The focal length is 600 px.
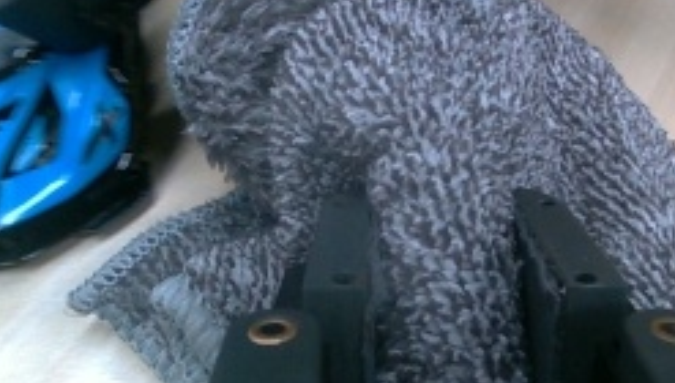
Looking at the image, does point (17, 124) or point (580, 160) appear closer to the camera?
point (580, 160)

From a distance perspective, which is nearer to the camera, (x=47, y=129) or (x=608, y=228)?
(x=608, y=228)

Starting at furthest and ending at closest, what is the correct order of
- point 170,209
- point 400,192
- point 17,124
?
point 170,209 → point 17,124 → point 400,192

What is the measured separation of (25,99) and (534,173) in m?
0.106

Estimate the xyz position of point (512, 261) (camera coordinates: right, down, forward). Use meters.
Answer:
(0.025, 0.010, 0.082)

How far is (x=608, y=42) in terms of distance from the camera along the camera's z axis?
203mm

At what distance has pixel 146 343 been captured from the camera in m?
0.105

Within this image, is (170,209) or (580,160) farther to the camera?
(170,209)

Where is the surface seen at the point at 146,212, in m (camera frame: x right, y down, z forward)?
(-0.047, 0.005, 0.150)

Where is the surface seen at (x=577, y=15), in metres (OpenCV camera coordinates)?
(0.086, -0.063, 0.207)

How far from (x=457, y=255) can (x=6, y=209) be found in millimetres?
98

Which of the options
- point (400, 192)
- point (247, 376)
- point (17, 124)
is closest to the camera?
point (247, 376)

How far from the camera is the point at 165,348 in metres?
0.104

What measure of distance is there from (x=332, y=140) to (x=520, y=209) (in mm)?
30

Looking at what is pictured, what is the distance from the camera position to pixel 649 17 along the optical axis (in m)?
0.213

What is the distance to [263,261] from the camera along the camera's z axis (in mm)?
102

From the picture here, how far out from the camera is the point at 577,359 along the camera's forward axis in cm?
7.0

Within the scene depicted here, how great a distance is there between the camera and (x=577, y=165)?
9.8 centimetres

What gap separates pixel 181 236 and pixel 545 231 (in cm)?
6.9

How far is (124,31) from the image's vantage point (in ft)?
0.455

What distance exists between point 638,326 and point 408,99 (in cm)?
4.5

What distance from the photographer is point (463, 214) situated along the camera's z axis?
0.084 m

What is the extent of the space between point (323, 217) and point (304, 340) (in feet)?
0.075
